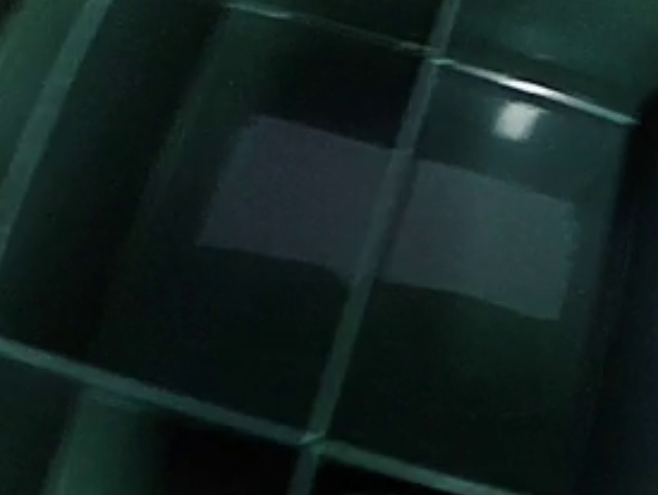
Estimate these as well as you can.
The point at <529, 264> vs the point at <132, 41>, which is nearer the lens?
the point at <132, 41>
The point at <84, 185> vs the point at <462, 22>, which is nearer the lens?
the point at <84, 185>
Has the point at <384, 371> got more than 0.37 m of space between it and the camera?
nope
